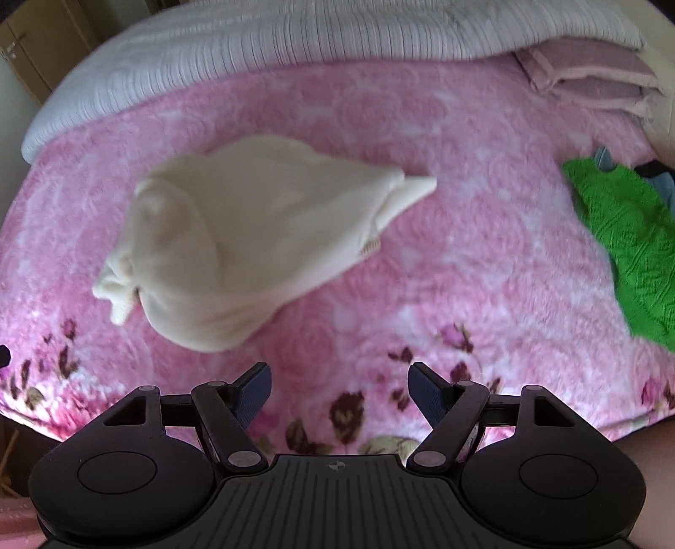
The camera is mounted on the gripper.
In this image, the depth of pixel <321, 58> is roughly 22.4 inches.
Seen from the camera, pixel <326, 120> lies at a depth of 20.8 inches.
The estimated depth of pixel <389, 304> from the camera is 15.6 inches.
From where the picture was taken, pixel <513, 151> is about 19.0 inches away.
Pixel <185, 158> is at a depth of 16.8 inches.
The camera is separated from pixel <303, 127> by 20.6 inches.
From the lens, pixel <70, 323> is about 16.2 inches away.
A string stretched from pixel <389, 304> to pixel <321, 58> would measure 22.9 inches.
